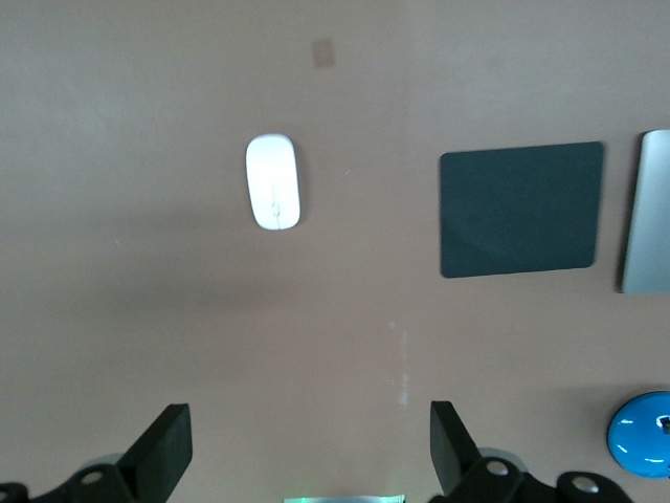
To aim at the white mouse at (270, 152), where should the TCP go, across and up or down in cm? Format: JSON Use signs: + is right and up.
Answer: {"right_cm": -7.1, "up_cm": 15.7}
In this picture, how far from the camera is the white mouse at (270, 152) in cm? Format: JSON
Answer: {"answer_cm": 48.5}
